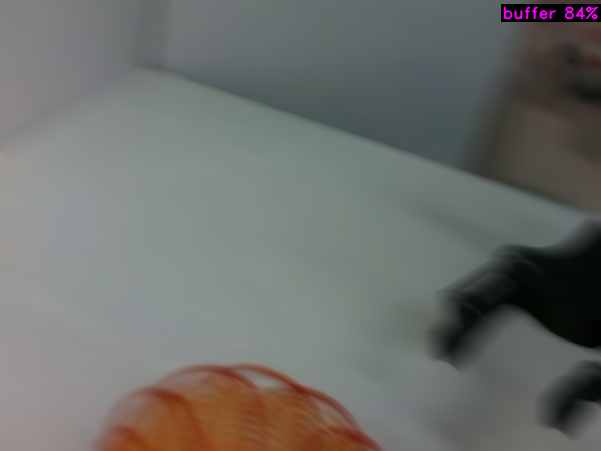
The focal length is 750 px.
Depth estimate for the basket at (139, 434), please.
13.1 inches
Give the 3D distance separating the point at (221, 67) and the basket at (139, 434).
23.7 inches
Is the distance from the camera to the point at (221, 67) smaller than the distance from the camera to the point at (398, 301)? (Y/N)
N
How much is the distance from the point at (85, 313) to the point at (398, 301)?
9.1 inches
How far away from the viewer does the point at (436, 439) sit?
17.7 inches
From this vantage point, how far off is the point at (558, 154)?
107.1 inches
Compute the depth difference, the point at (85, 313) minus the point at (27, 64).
-5.7 inches
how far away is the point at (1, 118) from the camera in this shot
23.8 inches
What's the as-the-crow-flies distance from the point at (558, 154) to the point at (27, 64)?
94.2 inches
